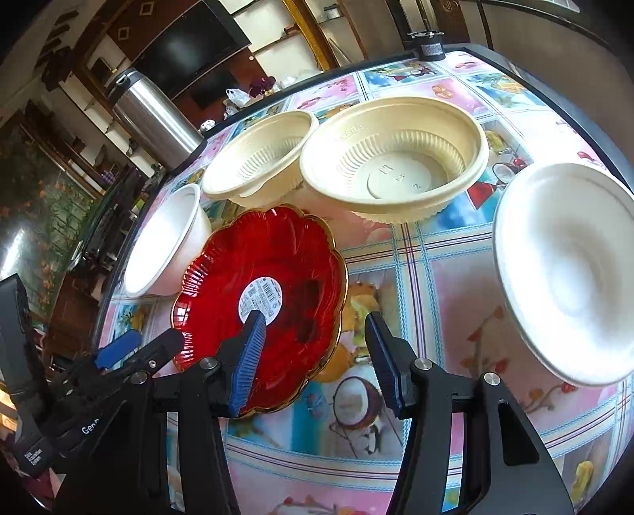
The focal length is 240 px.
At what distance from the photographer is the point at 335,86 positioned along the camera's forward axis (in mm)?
374

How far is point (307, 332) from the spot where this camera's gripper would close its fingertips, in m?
0.031

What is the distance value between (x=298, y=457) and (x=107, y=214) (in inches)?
75.23

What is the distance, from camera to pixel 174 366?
0.655ft

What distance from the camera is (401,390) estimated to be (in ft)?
0.220

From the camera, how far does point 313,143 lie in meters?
0.191

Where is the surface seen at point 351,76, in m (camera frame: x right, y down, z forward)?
(0.074, -0.360, 0.380)

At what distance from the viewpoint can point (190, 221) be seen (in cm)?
20.2

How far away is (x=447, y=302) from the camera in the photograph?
0.131 m

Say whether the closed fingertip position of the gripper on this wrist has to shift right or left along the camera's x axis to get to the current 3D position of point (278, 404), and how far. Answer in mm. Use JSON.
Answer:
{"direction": "left", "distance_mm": 20}

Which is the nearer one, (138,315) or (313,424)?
(313,424)

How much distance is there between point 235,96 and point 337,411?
2.408m

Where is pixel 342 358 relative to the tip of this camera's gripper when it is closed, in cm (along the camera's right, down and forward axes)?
(1.7, 2.5, 1.3)

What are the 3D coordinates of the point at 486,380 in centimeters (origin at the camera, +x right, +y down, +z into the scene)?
(6.0, 4.2, 6.2)

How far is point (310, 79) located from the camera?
0.457 metres

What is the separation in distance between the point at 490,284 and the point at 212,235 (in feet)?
0.729

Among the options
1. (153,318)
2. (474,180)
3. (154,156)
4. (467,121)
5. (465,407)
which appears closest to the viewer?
(465,407)

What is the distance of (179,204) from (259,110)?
335 mm

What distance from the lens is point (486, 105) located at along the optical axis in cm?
19.2

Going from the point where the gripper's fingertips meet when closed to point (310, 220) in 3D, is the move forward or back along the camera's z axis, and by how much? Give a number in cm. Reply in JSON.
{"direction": "forward", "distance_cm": 3.9}

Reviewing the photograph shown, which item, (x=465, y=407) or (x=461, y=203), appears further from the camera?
(x=461, y=203)

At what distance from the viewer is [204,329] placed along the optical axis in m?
0.188

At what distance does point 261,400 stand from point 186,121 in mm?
584

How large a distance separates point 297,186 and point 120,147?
328.2 cm

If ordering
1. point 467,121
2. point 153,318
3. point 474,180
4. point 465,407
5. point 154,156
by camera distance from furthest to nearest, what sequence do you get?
point 154,156, point 153,318, point 467,121, point 474,180, point 465,407

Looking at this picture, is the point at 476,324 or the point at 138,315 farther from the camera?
the point at 138,315

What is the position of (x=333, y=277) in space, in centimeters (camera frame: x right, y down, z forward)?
(1.1, 1.1, 14.5)
